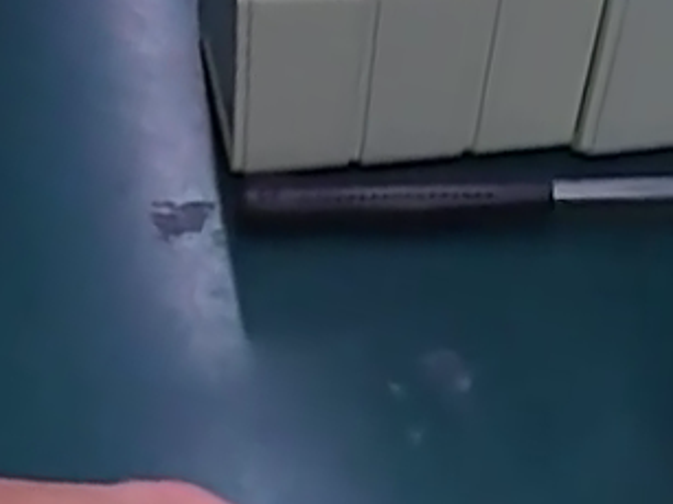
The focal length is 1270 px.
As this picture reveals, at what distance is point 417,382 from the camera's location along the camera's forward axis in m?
0.50

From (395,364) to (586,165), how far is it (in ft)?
0.48

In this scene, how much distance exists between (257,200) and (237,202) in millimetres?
10

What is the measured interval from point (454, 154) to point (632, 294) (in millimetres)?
103

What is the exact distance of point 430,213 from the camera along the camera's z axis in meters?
0.55

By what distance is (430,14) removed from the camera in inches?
20.99

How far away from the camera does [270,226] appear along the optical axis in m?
0.55

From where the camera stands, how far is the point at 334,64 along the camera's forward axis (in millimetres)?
554

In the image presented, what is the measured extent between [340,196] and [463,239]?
0.06 m

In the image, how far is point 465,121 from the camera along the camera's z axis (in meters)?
0.58

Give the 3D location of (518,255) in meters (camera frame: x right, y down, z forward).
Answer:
(0.080, 0.001, 0.563)

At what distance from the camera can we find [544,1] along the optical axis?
0.56m

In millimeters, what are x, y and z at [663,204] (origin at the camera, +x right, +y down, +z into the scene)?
(144, -21, 566)

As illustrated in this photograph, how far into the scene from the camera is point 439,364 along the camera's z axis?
0.50 m

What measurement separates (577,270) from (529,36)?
110 millimetres

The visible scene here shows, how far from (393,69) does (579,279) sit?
0.12 metres

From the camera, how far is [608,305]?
566 millimetres

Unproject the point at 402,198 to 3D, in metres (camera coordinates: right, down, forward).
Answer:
(0.028, -0.023, 0.549)
